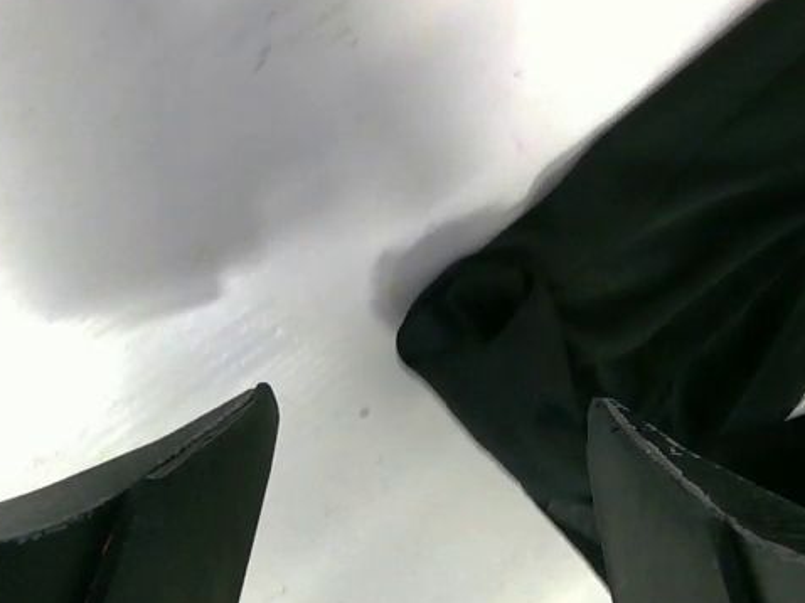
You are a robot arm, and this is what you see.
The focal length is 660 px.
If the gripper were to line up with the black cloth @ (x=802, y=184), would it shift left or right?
right
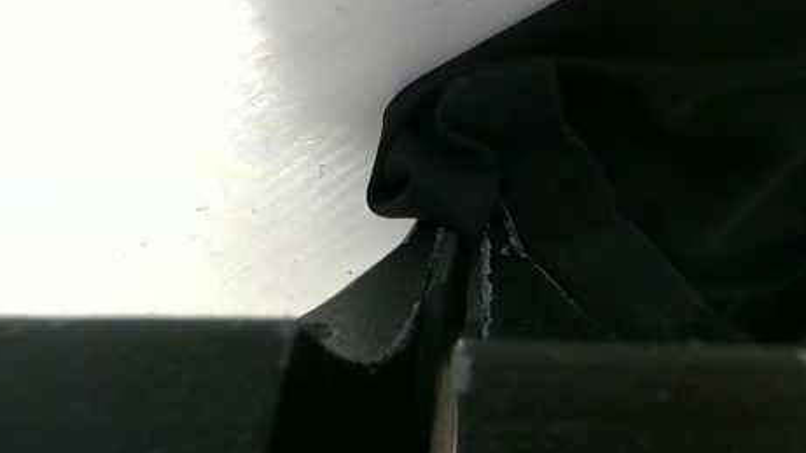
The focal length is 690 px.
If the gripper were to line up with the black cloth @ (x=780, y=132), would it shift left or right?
right
